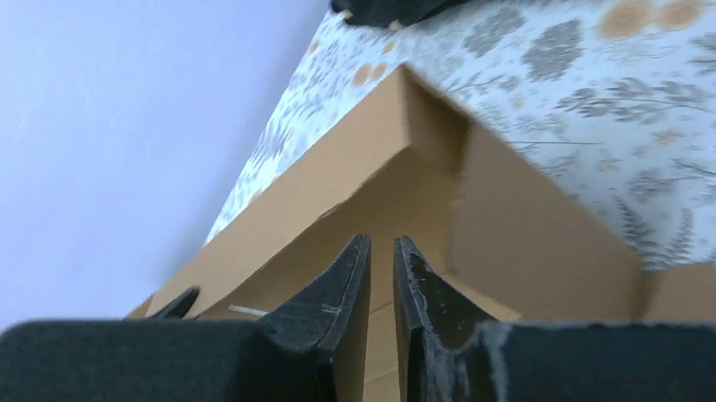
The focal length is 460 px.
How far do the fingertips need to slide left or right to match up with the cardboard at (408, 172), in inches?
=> About 0.4 in to the right.
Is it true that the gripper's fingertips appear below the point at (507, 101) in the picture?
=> Yes.
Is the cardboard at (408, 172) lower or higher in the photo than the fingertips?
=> The cardboard at (408, 172) is higher in the photo.
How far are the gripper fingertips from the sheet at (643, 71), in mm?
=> About 277 mm from the sheet at (643, 71).
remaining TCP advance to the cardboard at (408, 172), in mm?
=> 43 mm more.
